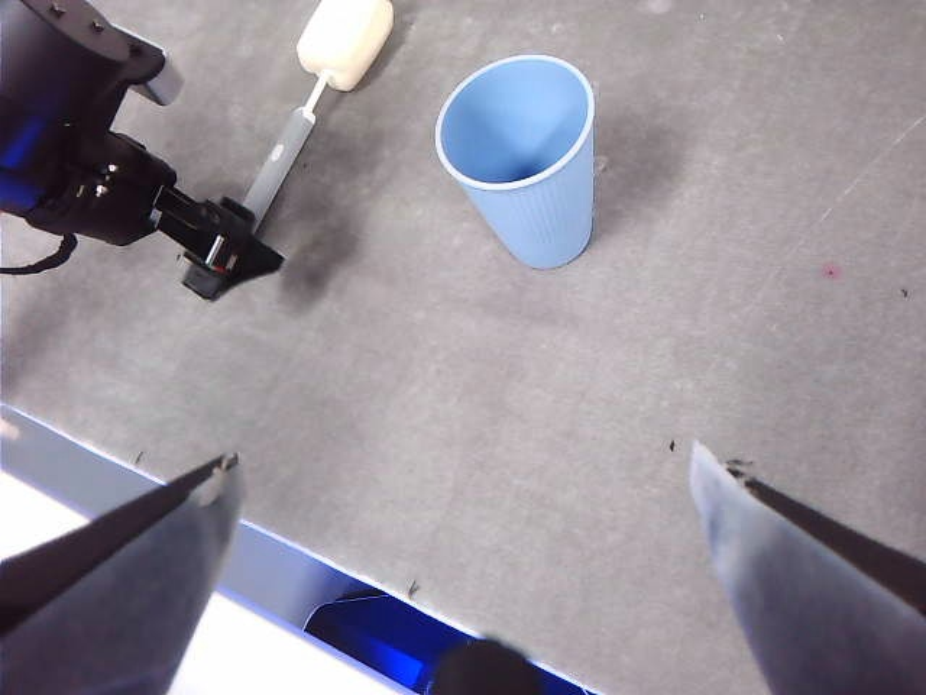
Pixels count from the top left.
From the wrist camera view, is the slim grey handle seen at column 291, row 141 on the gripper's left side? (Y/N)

Y

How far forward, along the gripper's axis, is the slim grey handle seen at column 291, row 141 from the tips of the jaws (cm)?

40.7 cm

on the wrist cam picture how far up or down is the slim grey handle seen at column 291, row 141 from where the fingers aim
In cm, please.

up 3.7 cm

